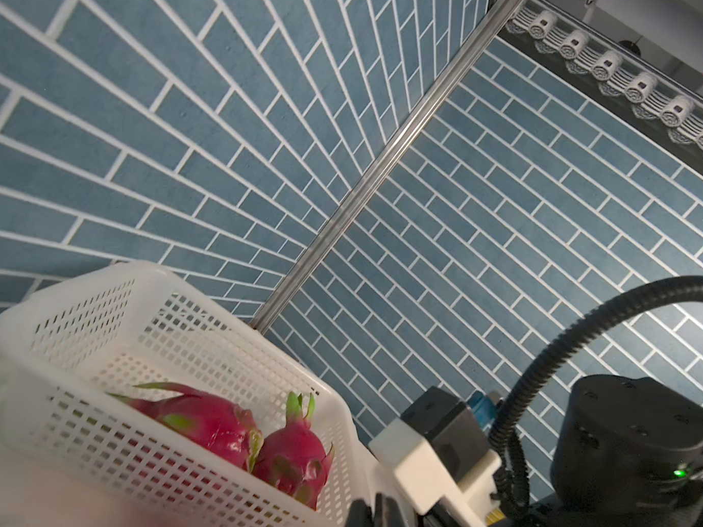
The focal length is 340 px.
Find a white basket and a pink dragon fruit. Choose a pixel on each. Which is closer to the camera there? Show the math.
White basket: pixel (119, 328), depth ≈ 42.3 cm
Pink dragon fruit: pixel (293, 466), depth ≈ 36.1 cm
Compare the depths: 36.1 < 42.3
Closer: pink dragon fruit
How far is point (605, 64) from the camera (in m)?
0.686
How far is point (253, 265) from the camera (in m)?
0.676
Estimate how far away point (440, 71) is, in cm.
73.7
